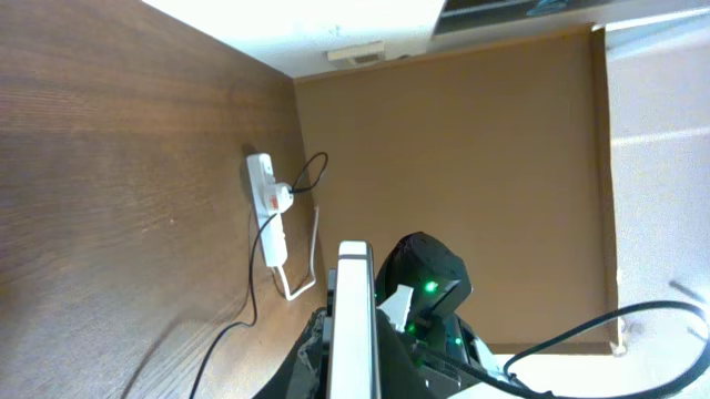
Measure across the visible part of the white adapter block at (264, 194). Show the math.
True span ~ 20.5 cm
Edge pixels: (258, 155), (277, 266)
Span in the image = sqrt((277 - 258)**2 + (266 - 155)**2) = 113 px
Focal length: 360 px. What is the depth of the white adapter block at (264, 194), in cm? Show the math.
Depth = focal length * true span / span in the image = 360 * 20.5 / 113 = 65.3 cm
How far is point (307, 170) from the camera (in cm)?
102.0
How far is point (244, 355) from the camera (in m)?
0.538
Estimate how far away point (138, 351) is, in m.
0.337
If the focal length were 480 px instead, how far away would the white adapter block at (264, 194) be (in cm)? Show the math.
Depth = focal length * true span / span in the image = 480 * 20.5 / 113 = 87.1 cm
